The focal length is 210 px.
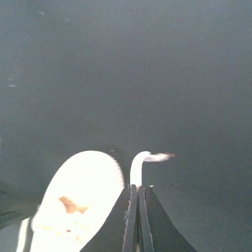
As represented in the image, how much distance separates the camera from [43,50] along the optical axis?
455 mm

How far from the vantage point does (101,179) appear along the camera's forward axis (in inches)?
10.39

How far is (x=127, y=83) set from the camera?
36.8 cm

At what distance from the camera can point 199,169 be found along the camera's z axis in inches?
10.87

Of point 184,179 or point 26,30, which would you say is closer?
point 184,179

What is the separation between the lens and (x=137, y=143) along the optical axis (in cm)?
31.1

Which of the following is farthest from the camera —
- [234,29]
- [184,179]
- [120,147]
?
[234,29]

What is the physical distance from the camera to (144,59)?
15.32 inches

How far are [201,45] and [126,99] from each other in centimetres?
17.6

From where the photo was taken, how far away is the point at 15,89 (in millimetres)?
413

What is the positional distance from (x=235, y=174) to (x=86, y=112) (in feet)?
0.810

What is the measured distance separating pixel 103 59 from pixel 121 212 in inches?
14.89

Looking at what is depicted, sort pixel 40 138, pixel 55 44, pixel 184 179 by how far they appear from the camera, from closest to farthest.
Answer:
1. pixel 184 179
2. pixel 40 138
3. pixel 55 44

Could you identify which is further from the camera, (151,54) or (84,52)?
(84,52)

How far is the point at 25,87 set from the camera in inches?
16.17

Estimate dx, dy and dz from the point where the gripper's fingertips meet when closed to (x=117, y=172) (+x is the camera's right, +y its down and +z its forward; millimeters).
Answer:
(-17, 27, 177)

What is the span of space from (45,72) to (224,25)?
0.368 meters

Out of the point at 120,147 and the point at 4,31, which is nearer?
the point at 120,147

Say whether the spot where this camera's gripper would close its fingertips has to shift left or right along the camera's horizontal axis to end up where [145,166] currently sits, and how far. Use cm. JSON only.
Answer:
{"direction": "right", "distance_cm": 2.2}

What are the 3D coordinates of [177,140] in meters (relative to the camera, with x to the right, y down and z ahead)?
(0.076, 0.022, 0.301)

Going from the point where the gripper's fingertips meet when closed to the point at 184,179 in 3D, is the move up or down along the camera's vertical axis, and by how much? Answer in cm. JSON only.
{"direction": "down", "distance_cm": 3.8}

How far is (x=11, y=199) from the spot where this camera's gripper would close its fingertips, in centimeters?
20.0

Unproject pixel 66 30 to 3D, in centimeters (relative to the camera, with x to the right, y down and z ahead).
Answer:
(-13.7, -21.9, 47.4)

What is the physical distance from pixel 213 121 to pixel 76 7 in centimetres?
43.3

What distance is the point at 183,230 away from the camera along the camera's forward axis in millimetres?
247

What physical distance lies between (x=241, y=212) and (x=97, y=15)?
48.1 cm

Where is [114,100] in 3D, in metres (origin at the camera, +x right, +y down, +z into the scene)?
(-0.019, -0.045, 0.357)
